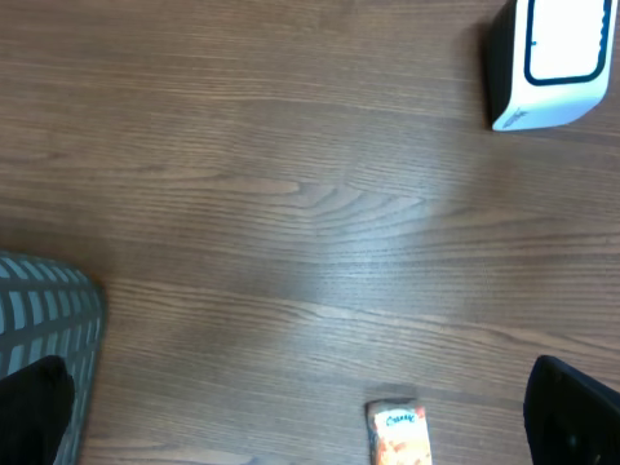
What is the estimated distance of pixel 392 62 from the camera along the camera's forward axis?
46.2 centimetres

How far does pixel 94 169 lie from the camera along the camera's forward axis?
43.5 centimetres

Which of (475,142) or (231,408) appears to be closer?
(231,408)

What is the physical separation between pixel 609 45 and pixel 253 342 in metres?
0.433

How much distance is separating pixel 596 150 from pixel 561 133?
0.040 meters

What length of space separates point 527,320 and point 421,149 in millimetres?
209

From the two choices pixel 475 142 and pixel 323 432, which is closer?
pixel 323 432

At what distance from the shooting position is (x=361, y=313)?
439 mm

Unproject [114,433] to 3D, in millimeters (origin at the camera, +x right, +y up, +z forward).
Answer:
(-203, -208, 416)

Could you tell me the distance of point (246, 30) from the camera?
1.496 feet

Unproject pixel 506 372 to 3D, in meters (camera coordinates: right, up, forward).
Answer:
(0.200, -0.143, 0.444)

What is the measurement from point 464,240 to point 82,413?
0.429m

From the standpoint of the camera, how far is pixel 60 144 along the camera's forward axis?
1.427 ft

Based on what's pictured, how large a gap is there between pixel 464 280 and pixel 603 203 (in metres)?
0.170

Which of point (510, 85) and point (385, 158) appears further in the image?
point (385, 158)

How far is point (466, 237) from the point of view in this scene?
0.452m

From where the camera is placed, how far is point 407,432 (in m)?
0.404

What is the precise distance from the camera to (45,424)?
0.274 feet

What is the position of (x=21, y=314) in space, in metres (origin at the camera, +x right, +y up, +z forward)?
(-0.182, -0.052, 0.249)

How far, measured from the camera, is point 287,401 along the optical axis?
0.429 metres

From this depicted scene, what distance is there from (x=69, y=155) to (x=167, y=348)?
233 millimetres
